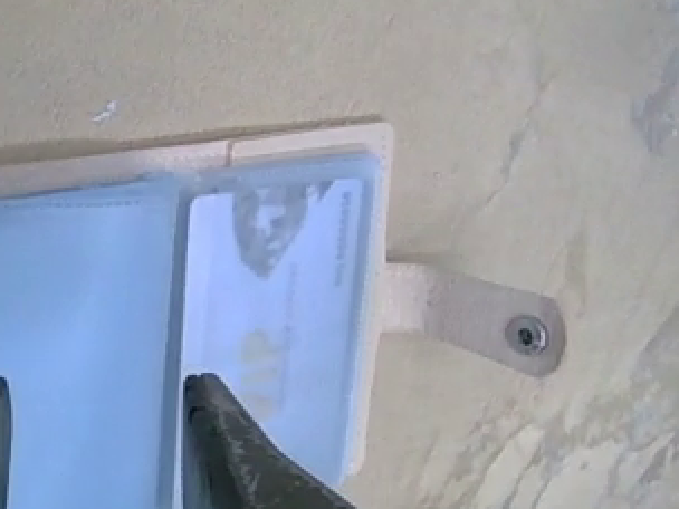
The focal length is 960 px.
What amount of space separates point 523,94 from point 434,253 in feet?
0.184

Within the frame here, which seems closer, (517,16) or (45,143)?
(45,143)

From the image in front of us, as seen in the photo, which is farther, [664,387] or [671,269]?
[664,387]

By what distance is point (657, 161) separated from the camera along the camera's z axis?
1.245 feet

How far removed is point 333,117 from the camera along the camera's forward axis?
0.818 feet

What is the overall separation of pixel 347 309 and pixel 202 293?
2.04 inches

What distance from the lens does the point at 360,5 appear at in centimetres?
24.5

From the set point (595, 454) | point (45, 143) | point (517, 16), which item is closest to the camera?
point (45, 143)

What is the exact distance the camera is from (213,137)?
222 mm

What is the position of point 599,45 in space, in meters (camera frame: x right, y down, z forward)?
(0.081, -0.068, 0.330)

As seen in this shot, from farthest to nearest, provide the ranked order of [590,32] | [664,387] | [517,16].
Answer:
[664,387] → [590,32] → [517,16]

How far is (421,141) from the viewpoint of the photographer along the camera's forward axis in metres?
0.277

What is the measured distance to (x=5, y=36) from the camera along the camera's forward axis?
0.578 ft

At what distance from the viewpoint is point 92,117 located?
196 mm

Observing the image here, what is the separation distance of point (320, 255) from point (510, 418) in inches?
5.47

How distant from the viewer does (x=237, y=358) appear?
0.237 m

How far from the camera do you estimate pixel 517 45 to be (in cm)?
29.8

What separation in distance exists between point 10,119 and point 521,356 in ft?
0.488

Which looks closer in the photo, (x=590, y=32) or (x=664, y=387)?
(x=590, y=32)

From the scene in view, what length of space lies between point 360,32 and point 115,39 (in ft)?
0.244

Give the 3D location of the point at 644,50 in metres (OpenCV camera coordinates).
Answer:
(0.101, -0.070, 0.351)

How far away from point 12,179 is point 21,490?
68mm

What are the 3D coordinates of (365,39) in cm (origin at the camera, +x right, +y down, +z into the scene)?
(0.5, -5.5, 24.9)
